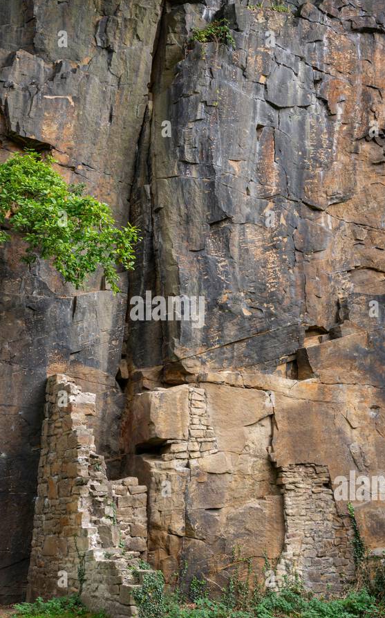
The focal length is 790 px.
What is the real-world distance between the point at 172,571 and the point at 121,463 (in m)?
2.80

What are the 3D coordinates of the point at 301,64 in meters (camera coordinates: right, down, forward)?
(2.78, -6.25, 20.60)

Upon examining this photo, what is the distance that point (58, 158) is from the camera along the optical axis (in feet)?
59.9

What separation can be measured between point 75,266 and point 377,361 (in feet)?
24.0

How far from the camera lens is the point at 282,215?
19.1m

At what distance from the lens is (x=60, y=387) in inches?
617

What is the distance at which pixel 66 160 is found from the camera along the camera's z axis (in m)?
18.4

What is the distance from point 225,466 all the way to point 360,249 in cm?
757

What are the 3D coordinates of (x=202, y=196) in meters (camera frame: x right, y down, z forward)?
(0.23, -2.56, 18.16)

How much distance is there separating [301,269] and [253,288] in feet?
5.73

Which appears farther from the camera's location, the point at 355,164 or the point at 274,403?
the point at 355,164

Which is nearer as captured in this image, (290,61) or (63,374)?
(63,374)

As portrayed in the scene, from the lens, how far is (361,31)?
21.8 meters

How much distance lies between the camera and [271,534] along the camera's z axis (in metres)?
16.1

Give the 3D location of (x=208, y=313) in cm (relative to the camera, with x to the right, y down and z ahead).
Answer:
(35, 9, 1734)

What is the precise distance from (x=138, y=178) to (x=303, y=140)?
4352 millimetres

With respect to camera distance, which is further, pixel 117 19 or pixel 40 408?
pixel 117 19

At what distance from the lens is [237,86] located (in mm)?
19365

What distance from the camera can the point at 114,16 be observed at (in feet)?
65.3

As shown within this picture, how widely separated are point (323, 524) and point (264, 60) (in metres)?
11.3

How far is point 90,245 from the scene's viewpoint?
16713mm
